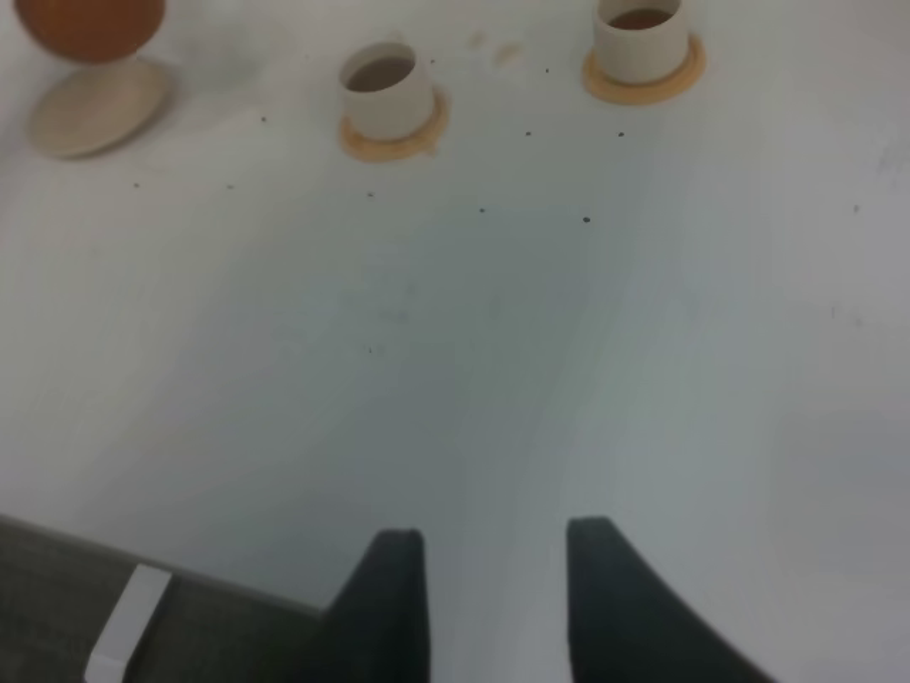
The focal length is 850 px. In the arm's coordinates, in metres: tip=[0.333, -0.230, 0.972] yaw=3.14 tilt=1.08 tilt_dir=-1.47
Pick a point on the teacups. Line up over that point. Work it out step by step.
Teacups: at (386, 88)
Spot straight below the gripper: below the image
Error right in the image ≈ -0.080 m
Error up in the image ≈ 0.400 m
Image right, in the arm's axes = (cos(yaw), sin(yaw)) = (cos(3.14), sin(3.14)) = (-1.000, 0.002)
Image up, in the arm's axes = (-sin(yaw), cos(yaw)) = (-0.002, -1.000)
Move = error right × image right + error up × image up = -0.080 × (-1.000, 0.002) + 0.400 × (-0.002, -1.000) = (0.079, -0.400) m
New position = tip + move = (0.333, -0.230) + (0.079, -0.400) = (0.412, -0.630) m
Distance to move = √(0.079² + (-0.400)²) = 0.408 m
Lined up before moving (within 0.02 m)? 0.408 ≥ 0.02, so no
